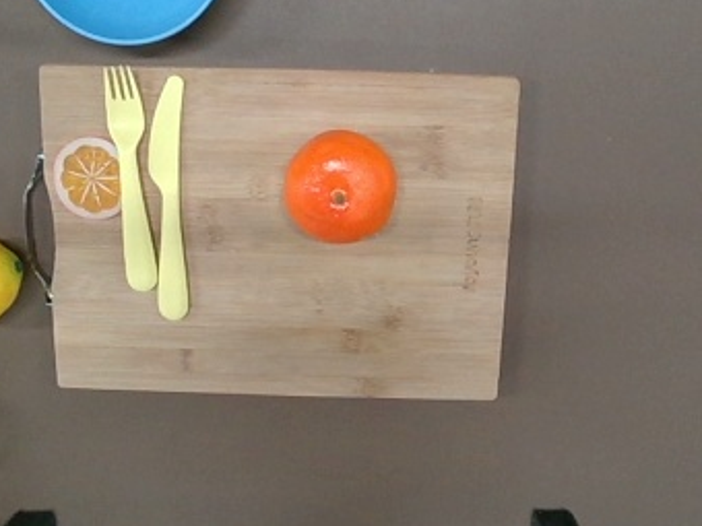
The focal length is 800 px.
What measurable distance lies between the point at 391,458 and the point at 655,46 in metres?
0.359

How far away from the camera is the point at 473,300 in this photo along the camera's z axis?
0.584 meters

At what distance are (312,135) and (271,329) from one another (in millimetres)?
145

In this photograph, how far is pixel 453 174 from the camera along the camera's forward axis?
22.02 inches

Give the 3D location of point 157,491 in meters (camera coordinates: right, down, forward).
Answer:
(-0.150, 0.178, 0.629)

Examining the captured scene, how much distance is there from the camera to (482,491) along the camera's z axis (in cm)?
63.1

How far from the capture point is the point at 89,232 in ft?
1.862

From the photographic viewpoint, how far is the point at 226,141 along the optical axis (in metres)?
0.553

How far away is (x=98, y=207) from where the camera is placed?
0.560 m

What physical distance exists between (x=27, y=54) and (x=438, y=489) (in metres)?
0.442

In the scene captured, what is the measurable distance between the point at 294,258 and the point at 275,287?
1.01 inches

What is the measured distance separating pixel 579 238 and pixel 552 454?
0.171m

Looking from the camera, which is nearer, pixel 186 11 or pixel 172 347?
pixel 186 11

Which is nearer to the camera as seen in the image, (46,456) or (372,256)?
(372,256)

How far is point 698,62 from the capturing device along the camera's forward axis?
552mm

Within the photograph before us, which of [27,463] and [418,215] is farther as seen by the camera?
[27,463]

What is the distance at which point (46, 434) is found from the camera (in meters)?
0.616

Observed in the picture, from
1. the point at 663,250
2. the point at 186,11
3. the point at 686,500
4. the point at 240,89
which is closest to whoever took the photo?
the point at 186,11

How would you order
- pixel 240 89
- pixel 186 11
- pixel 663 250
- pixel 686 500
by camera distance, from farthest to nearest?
1. pixel 686 500
2. pixel 663 250
3. pixel 240 89
4. pixel 186 11

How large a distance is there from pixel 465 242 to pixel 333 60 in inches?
6.24

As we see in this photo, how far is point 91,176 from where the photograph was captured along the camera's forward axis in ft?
1.819

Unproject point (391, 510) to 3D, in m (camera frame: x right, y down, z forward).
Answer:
(0.031, 0.193, 0.634)

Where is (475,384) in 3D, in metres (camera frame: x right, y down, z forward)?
(0.092, 0.090, 0.600)
